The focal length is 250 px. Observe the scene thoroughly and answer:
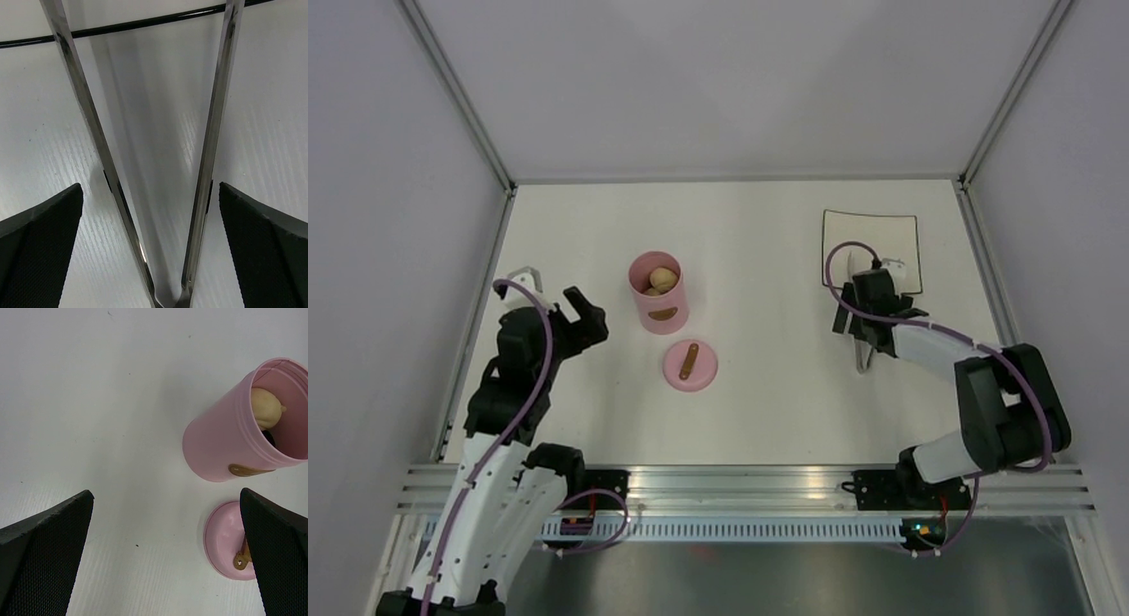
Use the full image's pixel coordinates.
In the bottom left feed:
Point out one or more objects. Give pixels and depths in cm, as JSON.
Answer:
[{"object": "food", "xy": [267, 411], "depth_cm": 28.4}, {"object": "tub", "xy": [240, 450], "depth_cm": 24.9}, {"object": "lid", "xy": [224, 546], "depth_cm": 32.7}]

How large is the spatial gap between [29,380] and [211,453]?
0.248m

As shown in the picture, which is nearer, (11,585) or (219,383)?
(11,585)

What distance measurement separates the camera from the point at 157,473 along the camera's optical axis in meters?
0.346

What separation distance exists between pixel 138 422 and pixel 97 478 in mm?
96

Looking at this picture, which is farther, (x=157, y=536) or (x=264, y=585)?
(x=157, y=536)

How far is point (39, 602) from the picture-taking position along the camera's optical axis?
0.296ft

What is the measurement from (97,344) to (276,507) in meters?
0.344

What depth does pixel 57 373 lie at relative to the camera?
338 millimetres

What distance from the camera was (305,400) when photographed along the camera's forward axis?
0.881 ft

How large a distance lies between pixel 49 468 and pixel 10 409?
8.7 centimetres

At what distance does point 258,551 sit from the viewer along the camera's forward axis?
0.375 ft

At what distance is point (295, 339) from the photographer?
47.8 cm

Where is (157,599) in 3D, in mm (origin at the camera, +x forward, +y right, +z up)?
(313, 4, -173)

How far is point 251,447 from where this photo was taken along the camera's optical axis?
0.233 metres

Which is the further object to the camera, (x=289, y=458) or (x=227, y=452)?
(x=227, y=452)

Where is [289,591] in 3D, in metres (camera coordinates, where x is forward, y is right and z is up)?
(0.086, 0.048, -0.046)

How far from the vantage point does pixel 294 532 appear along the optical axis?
0.081 m
